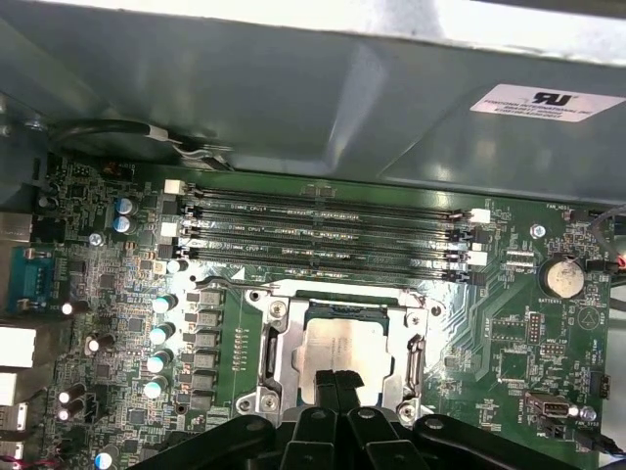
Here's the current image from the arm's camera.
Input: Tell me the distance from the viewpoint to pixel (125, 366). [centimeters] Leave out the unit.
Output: 19.5
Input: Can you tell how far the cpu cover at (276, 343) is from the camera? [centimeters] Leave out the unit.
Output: 19.4
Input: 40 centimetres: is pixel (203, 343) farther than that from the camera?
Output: no
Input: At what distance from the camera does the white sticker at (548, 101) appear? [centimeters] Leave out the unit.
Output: 9.2
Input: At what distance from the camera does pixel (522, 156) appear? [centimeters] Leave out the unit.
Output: 13.9
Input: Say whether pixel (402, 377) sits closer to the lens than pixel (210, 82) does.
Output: no
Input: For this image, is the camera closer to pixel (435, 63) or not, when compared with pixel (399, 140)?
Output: yes
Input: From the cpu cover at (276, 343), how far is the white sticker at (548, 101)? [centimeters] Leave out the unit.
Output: 15.2
